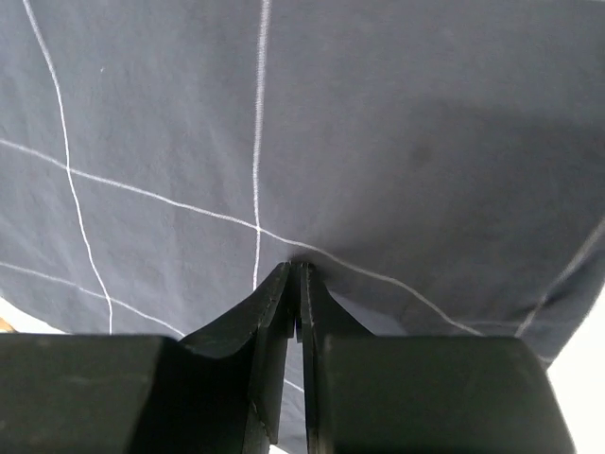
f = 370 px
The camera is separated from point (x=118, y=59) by 13 cm.
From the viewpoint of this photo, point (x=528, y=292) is 11 cm away.
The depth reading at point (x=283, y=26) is 10 cm.
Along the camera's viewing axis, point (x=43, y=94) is 15 cm out.
